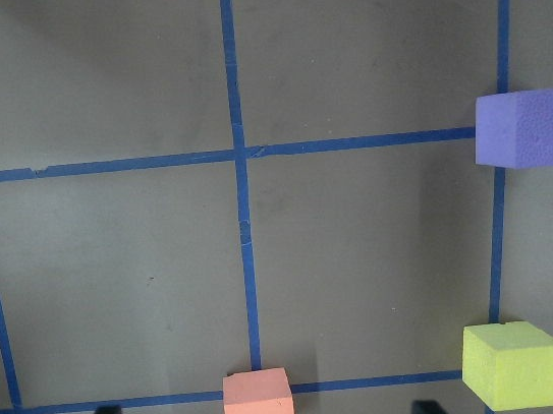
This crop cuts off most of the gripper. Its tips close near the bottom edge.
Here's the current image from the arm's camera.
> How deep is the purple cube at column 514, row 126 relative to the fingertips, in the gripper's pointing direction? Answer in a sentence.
The approach depth from the fingertips to the purple cube at column 514, row 126 is about 22.4 centimeters.
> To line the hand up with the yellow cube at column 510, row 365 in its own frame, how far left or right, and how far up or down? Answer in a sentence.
To center the yellow cube at column 510, row 365 on the tool axis, the gripper moves 23.3 centimeters to the right and 7.7 centimeters down.
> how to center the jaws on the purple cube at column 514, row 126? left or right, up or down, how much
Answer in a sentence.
Depth aside, aligning with the purple cube at column 514, row 126 needs a move of 21.0 centimeters to the right and 12.5 centimeters up.
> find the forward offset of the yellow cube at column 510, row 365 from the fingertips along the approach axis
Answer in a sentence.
For the fingertips to be even with the yellow cube at column 510, row 365, the arm must advance 24.6 centimeters.
